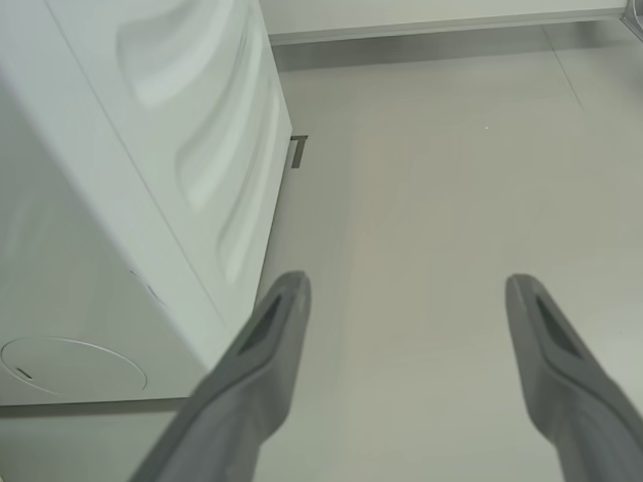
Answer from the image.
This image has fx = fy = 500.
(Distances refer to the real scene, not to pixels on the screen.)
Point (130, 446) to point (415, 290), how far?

about 0.320 m

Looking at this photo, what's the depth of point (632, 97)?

about 0.749 m

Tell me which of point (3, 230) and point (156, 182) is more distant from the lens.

point (156, 182)

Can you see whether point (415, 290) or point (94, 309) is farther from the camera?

point (415, 290)

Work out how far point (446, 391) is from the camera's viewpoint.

about 0.469 m

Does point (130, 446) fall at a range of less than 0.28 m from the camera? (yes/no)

no

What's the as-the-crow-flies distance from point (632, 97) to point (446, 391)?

about 0.604 m

